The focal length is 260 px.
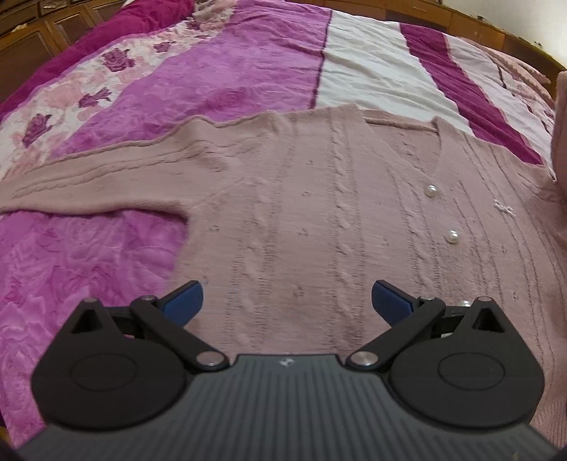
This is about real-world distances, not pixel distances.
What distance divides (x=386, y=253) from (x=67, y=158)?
0.442 m

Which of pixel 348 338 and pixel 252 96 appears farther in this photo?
pixel 252 96

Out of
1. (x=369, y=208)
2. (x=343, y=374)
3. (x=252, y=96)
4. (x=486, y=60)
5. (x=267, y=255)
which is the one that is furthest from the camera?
(x=486, y=60)

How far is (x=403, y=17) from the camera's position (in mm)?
1633

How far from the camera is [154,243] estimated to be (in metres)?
0.209

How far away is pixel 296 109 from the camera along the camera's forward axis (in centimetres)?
38.3

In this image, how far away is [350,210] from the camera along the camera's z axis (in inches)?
9.52

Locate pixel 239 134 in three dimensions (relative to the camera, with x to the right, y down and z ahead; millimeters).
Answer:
(-62, -109, 330)

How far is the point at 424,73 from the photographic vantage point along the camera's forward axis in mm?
536

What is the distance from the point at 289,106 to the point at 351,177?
0.188 meters

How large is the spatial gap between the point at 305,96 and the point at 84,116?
0.442 metres

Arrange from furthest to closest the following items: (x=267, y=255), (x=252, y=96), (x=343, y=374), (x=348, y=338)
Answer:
(x=252, y=96) → (x=267, y=255) → (x=348, y=338) → (x=343, y=374)

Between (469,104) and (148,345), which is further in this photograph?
(469,104)

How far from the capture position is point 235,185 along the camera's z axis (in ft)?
0.849

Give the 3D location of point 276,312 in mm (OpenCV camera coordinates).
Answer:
(-7, 67, 180)

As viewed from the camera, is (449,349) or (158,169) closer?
(449,349)

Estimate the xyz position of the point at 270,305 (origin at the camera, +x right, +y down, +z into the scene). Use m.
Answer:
(-0.012, 0.063, 0.184)

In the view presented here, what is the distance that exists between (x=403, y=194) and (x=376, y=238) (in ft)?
0.236

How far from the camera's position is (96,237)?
0.696 feet

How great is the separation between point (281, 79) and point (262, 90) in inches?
3.43

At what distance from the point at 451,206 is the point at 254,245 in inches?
8.26

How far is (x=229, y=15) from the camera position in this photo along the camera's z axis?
88.3cm

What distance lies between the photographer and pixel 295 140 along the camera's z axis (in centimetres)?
31.9
